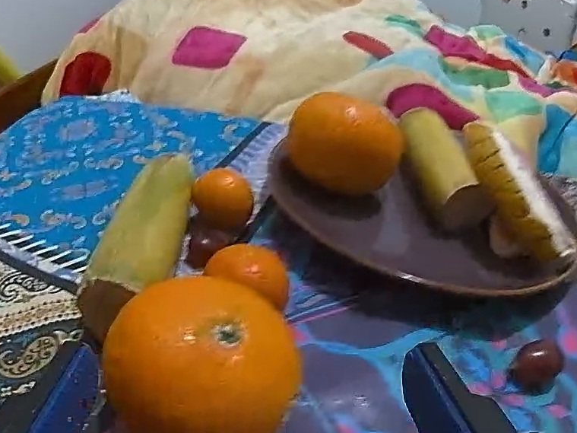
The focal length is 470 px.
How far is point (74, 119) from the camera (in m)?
0.367
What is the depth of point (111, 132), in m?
0.346
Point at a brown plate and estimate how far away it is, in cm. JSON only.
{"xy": [385, 230], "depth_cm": 24.7}
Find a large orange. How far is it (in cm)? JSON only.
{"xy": [199, 360], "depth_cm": 12.5}
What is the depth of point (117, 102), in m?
0.391
